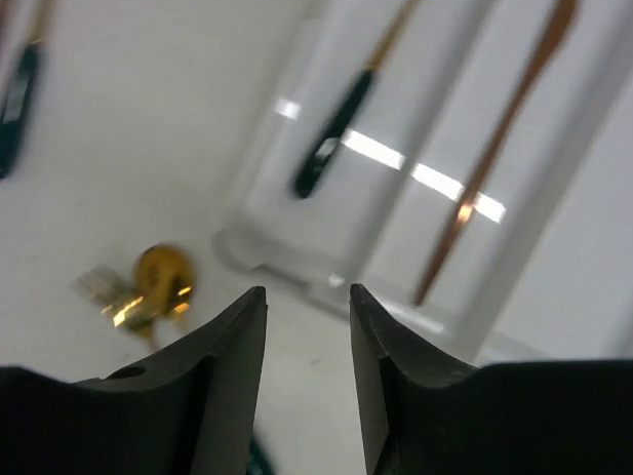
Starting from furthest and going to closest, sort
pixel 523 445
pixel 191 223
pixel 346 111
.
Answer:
pixel 191 223 → pixel 346 111 → pixel 523 445

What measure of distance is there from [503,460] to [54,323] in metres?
0.299

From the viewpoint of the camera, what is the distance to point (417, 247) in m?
0.245

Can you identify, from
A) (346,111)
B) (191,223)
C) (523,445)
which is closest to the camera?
(523,445)

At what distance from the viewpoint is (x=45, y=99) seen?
0.798 ft

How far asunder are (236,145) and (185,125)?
0.033 metres

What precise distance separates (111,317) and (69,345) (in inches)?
1.42

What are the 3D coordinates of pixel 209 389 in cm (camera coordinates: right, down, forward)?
(-1.9, 2.8, 7.3)

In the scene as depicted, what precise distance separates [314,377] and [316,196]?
11.7cm

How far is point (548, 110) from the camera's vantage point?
23.1 cm

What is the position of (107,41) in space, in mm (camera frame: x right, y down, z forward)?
(-122, -114, 237)

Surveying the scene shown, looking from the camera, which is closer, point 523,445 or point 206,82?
point 523,445

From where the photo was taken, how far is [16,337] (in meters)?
0.266

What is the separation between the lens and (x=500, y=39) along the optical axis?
0.226m

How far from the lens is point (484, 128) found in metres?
0.233

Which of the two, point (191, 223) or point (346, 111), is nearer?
point (346, 111)

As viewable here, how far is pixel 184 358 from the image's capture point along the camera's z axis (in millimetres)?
82

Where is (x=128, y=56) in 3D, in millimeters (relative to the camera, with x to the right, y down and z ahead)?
(-110, -106, 238)

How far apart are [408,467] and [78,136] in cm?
26.1

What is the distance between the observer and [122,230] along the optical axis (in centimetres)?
25.4

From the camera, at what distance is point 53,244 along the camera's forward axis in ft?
0.841

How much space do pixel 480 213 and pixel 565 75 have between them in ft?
0.298
